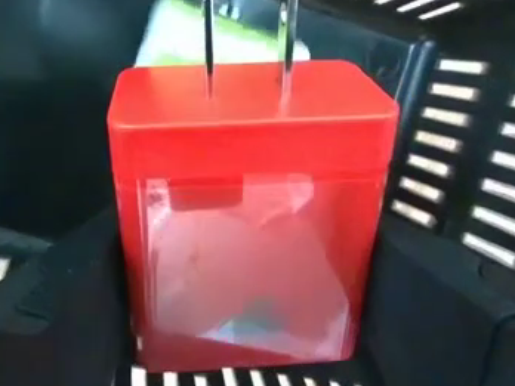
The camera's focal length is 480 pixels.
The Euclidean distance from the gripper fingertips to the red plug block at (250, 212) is 3 centimeters.
